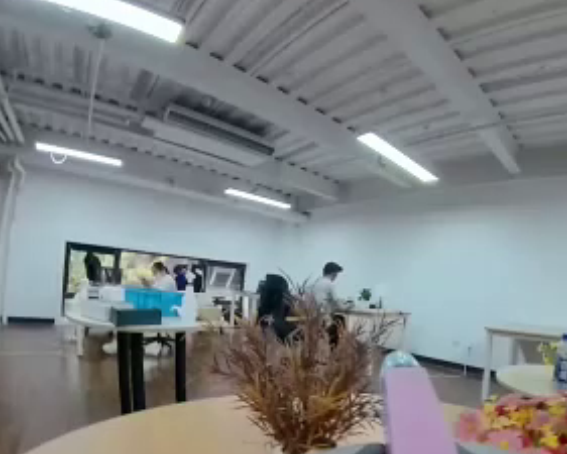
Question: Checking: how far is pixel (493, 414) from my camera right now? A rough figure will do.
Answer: 0.2m

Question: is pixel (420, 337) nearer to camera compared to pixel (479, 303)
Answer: No

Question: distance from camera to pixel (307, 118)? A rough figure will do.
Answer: 3.9m

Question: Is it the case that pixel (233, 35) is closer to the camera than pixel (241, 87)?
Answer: Yes

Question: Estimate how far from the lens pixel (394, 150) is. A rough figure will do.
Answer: 3.1m

